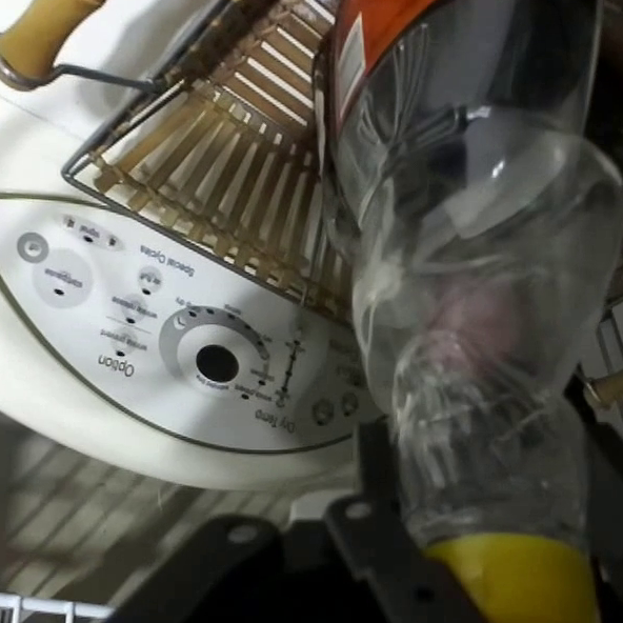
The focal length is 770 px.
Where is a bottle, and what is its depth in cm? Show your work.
Position in the image: (471, 185)
Endpoints: (353, 323), (601, 305)
Size in the image = √((601 − 353)² + (323 − 305)²) = 249 px
Actual size ≈ 5.9 cm
Depth = focal length × actual size ÷ size in the image = 770 × 5.9 ÷ 249 = 18.2 cm
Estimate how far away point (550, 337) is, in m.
0.170
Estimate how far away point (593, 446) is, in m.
0.156
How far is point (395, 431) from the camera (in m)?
0.163
